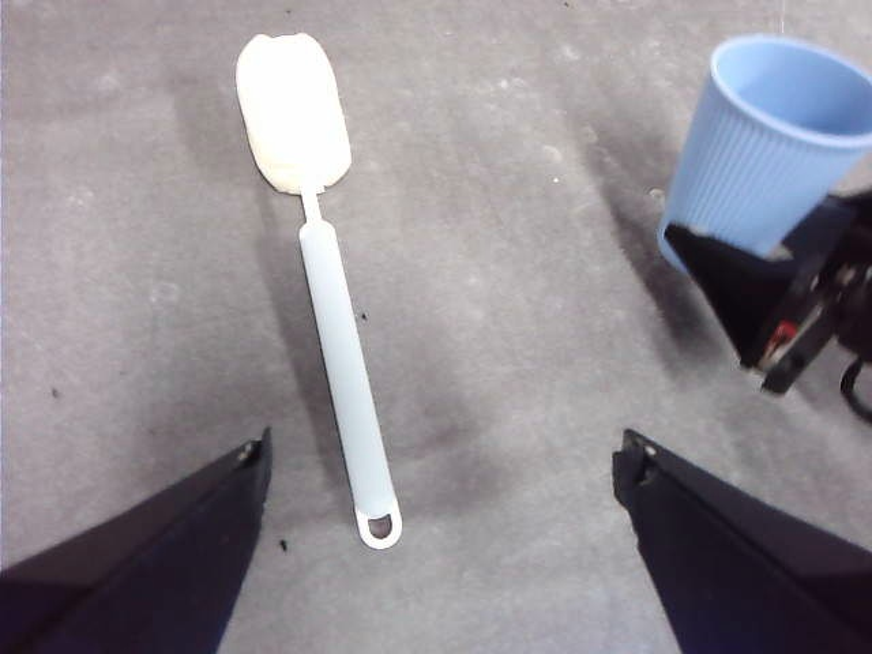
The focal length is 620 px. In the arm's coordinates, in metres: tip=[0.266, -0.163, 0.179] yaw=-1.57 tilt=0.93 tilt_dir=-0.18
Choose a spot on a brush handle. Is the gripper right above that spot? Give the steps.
Brush handle: pixel (374, 496)
Going straight down, the gripper lands at: (361, 585)
Error right in the picture: about 0.002 m
Error up in the picture: about 0.035 m
Picture right, in the arm's axes = (cos(yaw), sin(yaw)) = (cos(-1.57), sin(-1.57)) = (0.001, -1.000)
Picture up, in the arm's axes = (-sin(yaw), cos(yaw)) = (1.000, 0.001)
Move = error right * picture right + error up * picture up = 0.002 * (0.001, -1.000) + 0.035 * (1.000, 0.001) = (0.035, -0.002) m
New position = tip + move = (0.266, -0.163) + (0.035, -0.002) = (0.301, -0.165) m
Length of the move = sqrt(0.035^2 + (-0.002)^2) = 0.035 m
Lined up (within 0.02 m)? 0.035 >= 0.02, so no
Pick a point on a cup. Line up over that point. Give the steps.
Cup: pixel (728, 198)
Going straight down, the gripper lands at: (361, 585)
Error right in the picture: about 0.153 m
Error up in the picture: about 0.161 m
Picture right, in the arm's axes = (cos(yaw), sin(yaw)) = (cos(-1.57), sin(-1.57)) = (0.001, -1.000)
Picture up, in the arm's axes = (-sin(yaw), cos(yaw)) = (1.000, 0.001)
Move = error right * picture right + error up * picture up = 0.153 * (0.001, -1.000) + 0.161 * (1.000, 0.001) = (0.161, -0.153) m
New position = tip + move = (0.266, -0.163) + (0.161, -0.153) = (0.427, -0.316) m
Length of the move = sqrt(0.161^2 + (-0.153)^2) = 0.222 m
Lined up before the move (within 0.02 m)? 0.222 >= 0.02, so no
